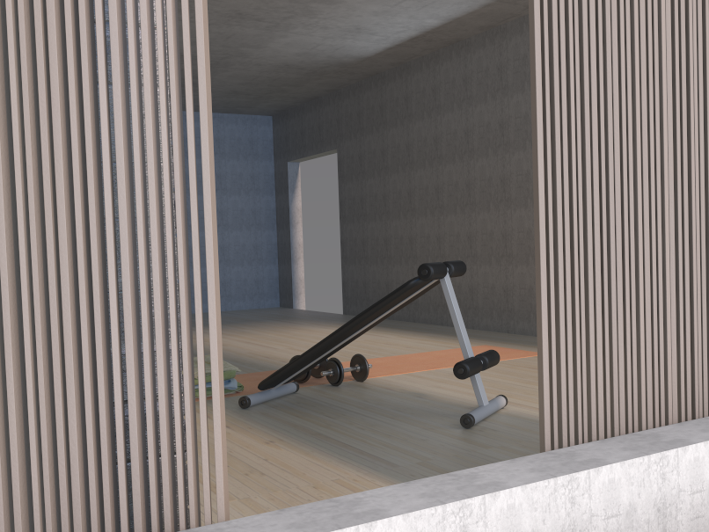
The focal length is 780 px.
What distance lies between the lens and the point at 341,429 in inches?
140

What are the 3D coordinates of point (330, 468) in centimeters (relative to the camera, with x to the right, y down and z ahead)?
(-9, 77, 294)

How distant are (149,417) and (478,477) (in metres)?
0.81

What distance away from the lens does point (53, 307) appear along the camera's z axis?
149 centimetres

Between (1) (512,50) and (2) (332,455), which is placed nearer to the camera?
(2) (332,455)

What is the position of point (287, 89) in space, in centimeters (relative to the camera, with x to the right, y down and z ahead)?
(-81, -213, 946)

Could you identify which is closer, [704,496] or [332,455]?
[704,496]

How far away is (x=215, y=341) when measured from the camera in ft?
5.44

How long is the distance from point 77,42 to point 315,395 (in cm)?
312

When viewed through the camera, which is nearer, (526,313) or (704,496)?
(704,496)

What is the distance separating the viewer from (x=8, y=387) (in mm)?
1457

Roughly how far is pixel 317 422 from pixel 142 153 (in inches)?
92.6

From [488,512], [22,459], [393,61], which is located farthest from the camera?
[393,61]

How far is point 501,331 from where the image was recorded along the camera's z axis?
7.16 m

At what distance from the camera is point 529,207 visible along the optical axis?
22.2 feet

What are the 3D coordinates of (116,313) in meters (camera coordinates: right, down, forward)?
(-0.47, 0.09, 1.55)

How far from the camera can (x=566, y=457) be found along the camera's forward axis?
2043mm

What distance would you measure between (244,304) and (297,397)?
683 cm

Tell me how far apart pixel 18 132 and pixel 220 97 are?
8591mm

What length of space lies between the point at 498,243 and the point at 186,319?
577 cm

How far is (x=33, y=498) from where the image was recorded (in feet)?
4.85

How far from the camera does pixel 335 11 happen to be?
6440mm

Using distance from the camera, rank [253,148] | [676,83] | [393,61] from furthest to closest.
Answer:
[253,148] > [393,61] > [676,83]
